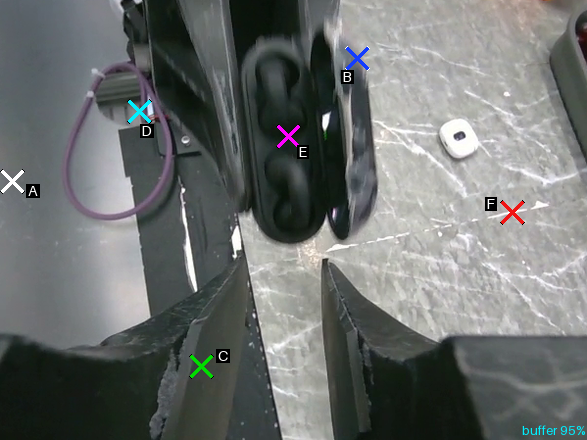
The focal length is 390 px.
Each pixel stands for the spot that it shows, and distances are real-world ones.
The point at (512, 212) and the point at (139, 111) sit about five hundred nineteen millimetres from each other.
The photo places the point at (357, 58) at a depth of one hundred fourteen millimetres.
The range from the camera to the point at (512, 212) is five hundred thirty millimetres.
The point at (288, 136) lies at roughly one hundred twenty-seven millimetres from the camera.
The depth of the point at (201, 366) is seventy-seven millimetres.
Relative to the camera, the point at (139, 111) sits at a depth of four hundred ninety-seven millimetres.
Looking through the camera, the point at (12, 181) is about four hundred fifty-five millimetres away.
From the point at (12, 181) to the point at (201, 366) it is four hundred ninety-nine millimetres.
